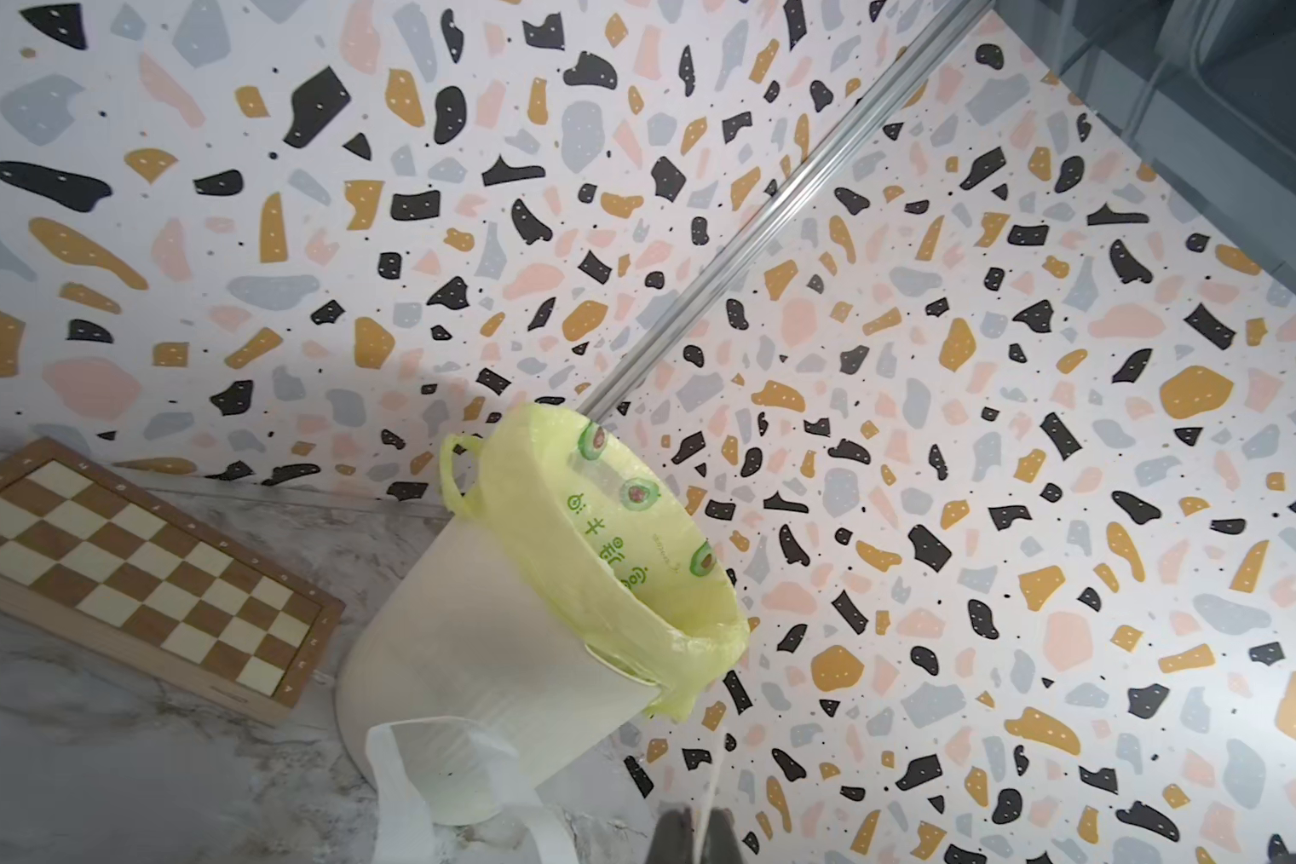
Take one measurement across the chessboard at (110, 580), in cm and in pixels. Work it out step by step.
Real size: about 12.4 cm
Opposite edges: (83, 644), (148, 494)
Size in pixels = sqrt((148 - 83)^2 + (644 - 494)^2) = 163 px
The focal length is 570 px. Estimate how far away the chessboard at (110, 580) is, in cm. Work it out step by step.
Distance from the camera = focal length * real size / size in pixels = 570 * 12.4 / 163 = 43.4 cm
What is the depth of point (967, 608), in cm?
68.3
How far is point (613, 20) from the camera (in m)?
0.483
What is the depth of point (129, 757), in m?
0.378
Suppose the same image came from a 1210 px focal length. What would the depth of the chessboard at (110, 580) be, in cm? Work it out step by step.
Distance from the camera = focal length * real size / size in pixels = 1210 * 12.4 / 163 = 92.0 cm
